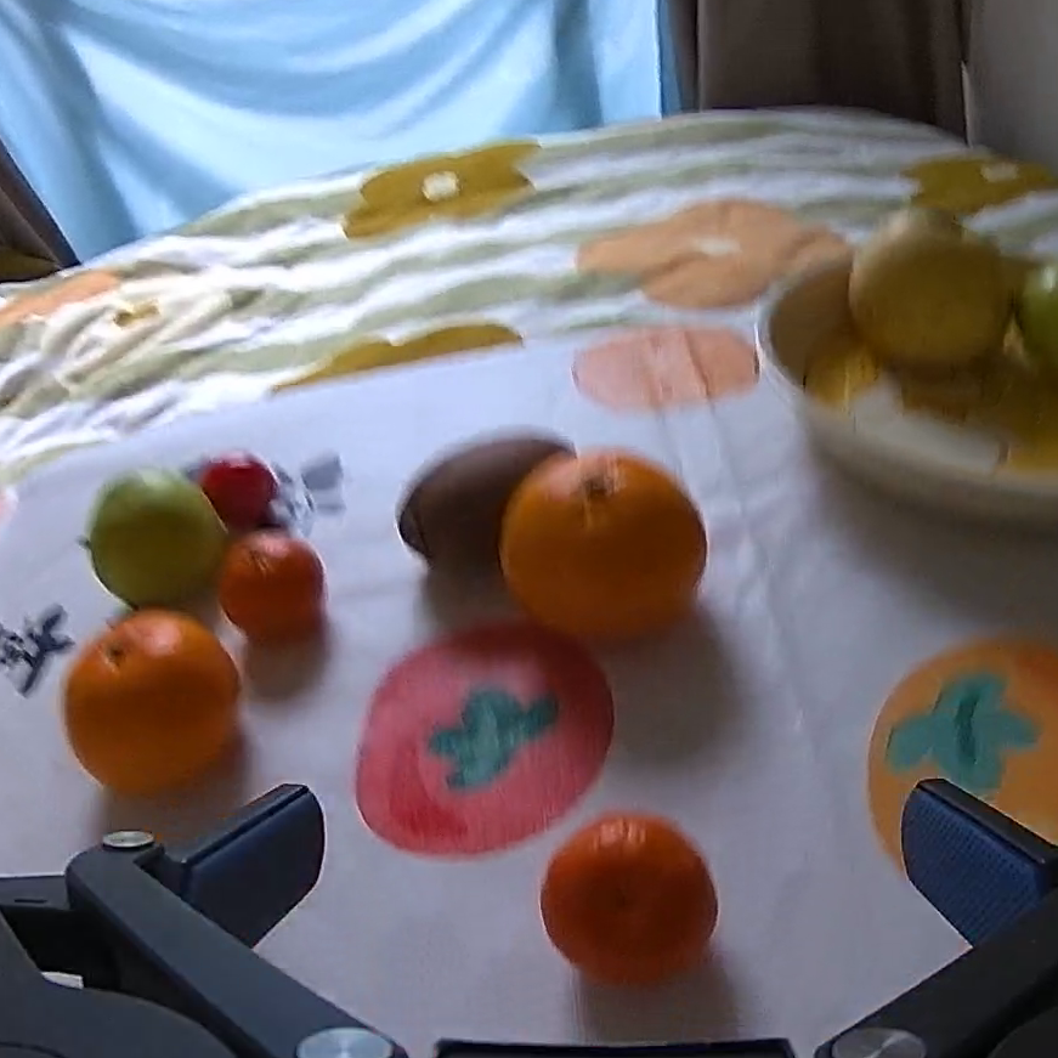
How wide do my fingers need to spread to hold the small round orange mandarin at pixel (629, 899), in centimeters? 4 centimeters
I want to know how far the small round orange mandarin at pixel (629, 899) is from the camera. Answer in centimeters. 19 centimeters
